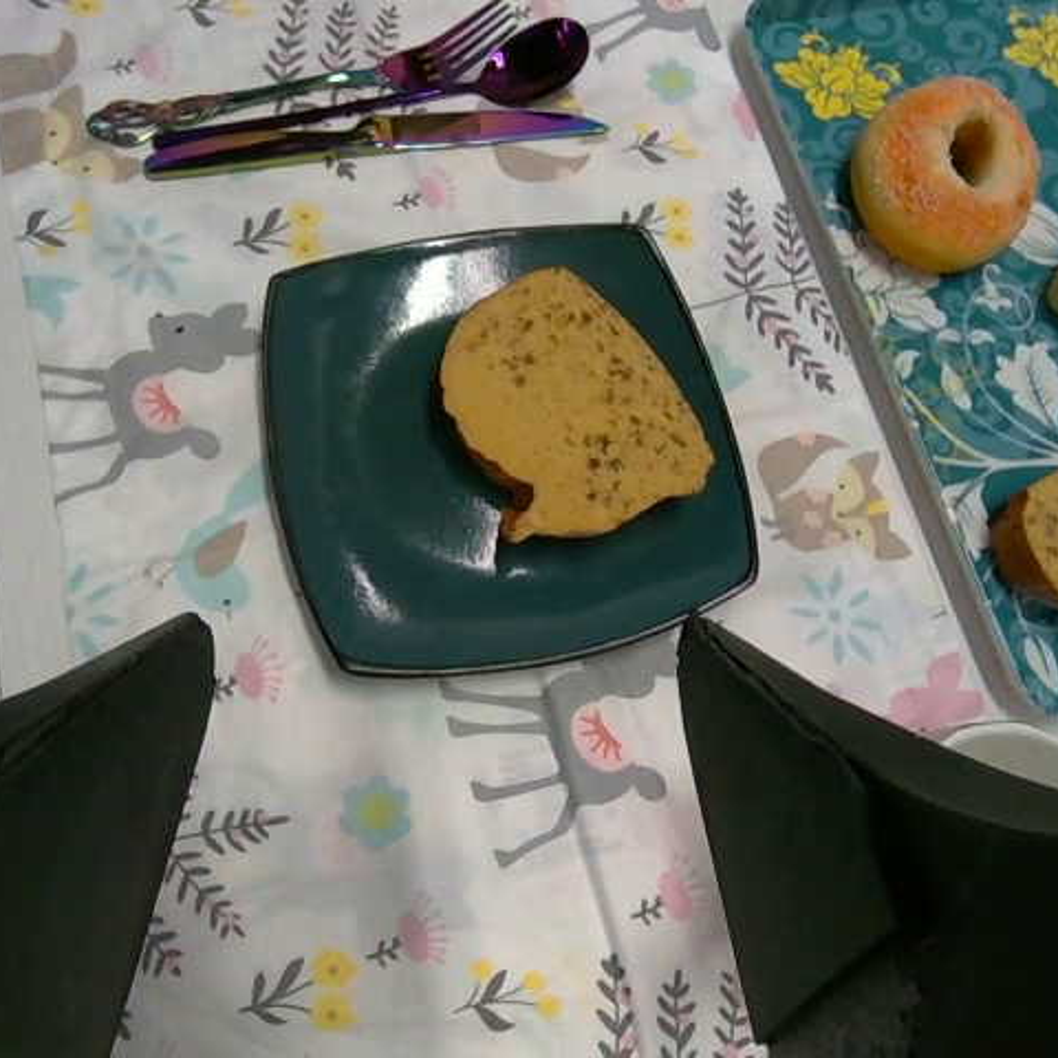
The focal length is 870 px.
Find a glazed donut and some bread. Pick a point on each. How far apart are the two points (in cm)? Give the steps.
Glazed donut: at (948, 155), depth: about 39.1 cm
Bread: at (565, 406), depth: about 33.8 cm
Difference in the image plane: about 22.0 cm
Depth difference = 39.1 - 33.8 = 5.3 cm
Straight-line distance = sqrt(difference in the image plane^2 + depth difference^2) = sqrt(22.0^2 + 5.3^2) = 22.6 cm
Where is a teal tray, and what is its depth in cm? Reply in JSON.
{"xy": [1001, 395], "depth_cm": 39.5}
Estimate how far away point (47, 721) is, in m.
0.09
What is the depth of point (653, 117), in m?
0.42
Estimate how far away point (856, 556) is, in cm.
36.8
